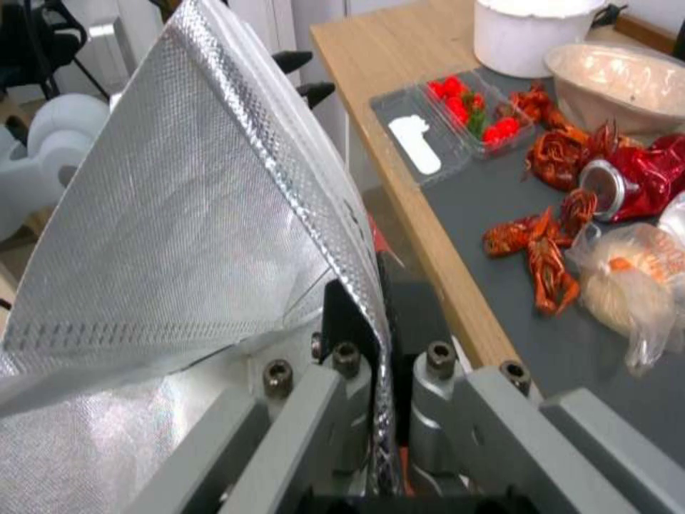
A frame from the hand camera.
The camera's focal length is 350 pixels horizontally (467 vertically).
### Please give distance of the surface at x=534, y=350 from the surface at x=280, y=163. [m] Use a full sentence.
The distance separating the surface at x=534, y=350 and the surface at x=280, y=163 is roughly 0.321 m.

### Would you say the surface at x=189, y=292 is behind the surface at x=280, y=163, depth-wise, from the camera's view? Write 1 for yes and 0 for no.
1

### Please tell me whether the surface at x=461, y=124 or the surface at x=198, y=200 is farther from the camera. Use a full sentence.
Between the surface at x=198, y=200 and the surface at x=461, y=124, the one that lies farther from the camera is the surface at x=461, y=124.

### What is the distance between the camera and the surface at x=147, y=233, in m? Use a full sentence.
The distance from the camera to the surface at x=147, y=233 is 0.131 m.

### Say the depth of the surface at x=264, y=129. [m] Use a full sentence.
Seen from the camera, the surface at x=264, y=129 lies at a depth of 0.092 m.

